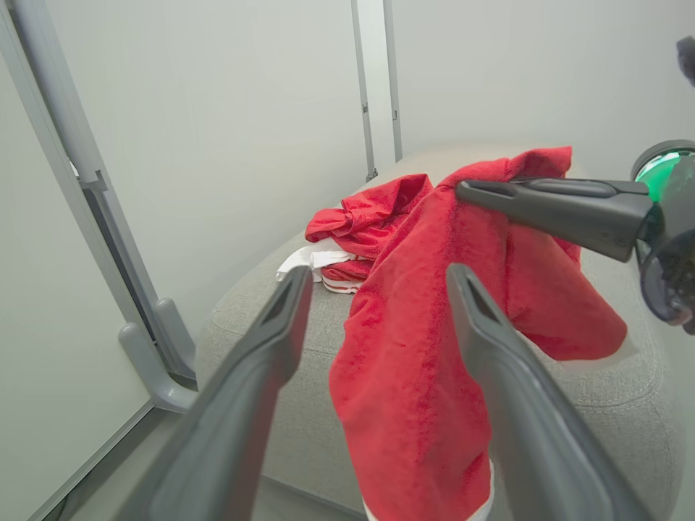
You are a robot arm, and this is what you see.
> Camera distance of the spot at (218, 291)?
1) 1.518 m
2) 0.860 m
2
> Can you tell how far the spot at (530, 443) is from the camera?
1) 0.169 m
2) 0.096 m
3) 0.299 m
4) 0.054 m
4
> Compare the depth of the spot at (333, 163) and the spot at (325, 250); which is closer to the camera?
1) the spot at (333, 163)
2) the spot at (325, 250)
2
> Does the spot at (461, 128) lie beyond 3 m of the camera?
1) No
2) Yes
1
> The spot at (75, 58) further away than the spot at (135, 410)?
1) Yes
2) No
2
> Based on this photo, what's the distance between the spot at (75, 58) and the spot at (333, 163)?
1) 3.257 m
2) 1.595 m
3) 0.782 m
3
